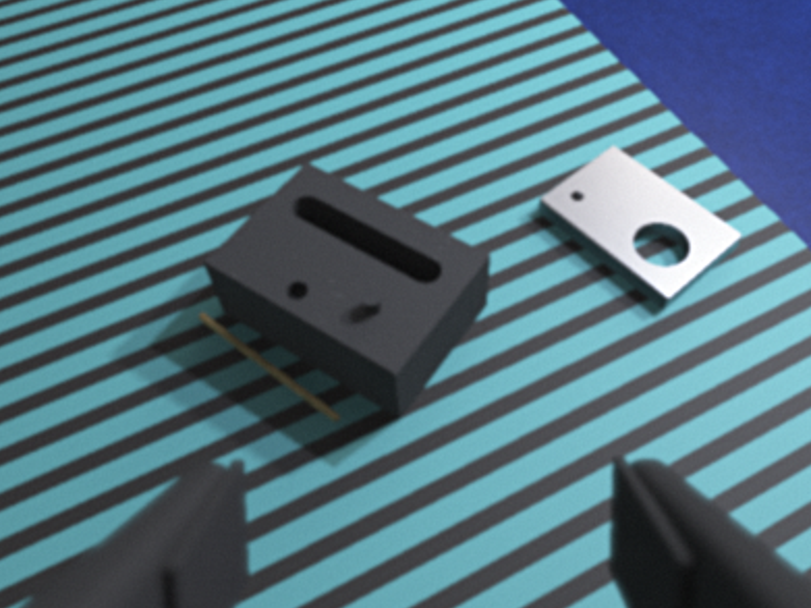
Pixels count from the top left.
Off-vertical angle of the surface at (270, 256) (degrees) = 90
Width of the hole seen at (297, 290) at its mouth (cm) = 1
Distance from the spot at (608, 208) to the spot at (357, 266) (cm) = 12
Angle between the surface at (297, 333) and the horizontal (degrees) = 90
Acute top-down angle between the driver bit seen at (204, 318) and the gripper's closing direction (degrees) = 39
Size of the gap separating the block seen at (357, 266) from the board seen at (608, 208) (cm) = 5
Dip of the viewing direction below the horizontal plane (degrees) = 56
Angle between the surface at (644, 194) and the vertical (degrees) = 90
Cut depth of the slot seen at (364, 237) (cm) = 2
